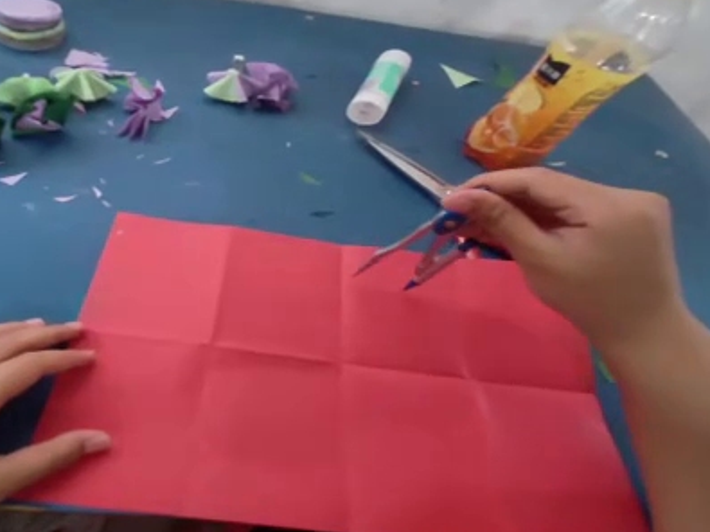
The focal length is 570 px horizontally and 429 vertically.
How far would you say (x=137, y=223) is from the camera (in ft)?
1.095

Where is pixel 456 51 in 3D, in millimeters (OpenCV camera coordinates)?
(96, -286, 601)

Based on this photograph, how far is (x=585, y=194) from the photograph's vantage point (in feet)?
0.857

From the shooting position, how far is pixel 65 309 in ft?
0.933

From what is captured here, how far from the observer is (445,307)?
37.2 centimetres

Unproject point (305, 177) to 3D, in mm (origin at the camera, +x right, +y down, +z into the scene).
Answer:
(-37, -84, 409)

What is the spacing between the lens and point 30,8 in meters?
0.387

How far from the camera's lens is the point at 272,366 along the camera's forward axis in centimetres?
31.0

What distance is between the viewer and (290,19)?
55.6cm

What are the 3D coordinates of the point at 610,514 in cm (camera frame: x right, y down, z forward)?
(11.3, 15.2, 30.9)

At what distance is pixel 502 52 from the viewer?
2.061 feet

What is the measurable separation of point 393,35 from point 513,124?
0.757 feet

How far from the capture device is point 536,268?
276 mm
